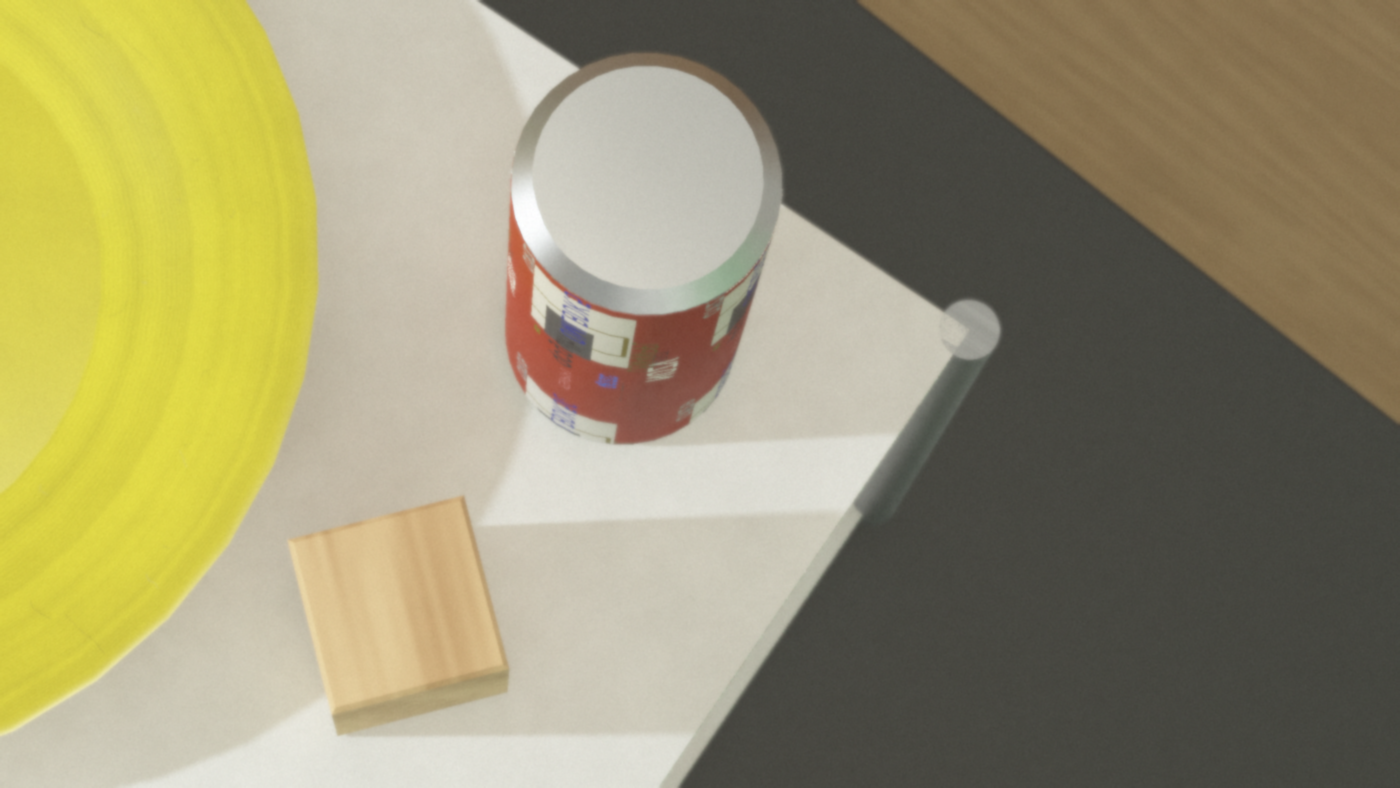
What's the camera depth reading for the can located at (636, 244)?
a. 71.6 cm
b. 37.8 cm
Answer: a.
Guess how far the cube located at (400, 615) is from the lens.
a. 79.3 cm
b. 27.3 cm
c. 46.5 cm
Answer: a.
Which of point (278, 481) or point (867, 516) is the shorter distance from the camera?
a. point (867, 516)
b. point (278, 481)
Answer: b.
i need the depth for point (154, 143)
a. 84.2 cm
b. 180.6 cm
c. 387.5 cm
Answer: a.
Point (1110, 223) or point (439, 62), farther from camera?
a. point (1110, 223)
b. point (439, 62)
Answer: a.
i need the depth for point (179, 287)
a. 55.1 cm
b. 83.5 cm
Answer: b.
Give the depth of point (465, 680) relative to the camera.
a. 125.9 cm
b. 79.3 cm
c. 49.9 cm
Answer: b.
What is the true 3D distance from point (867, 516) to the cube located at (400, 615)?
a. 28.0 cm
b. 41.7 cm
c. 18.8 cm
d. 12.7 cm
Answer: a.
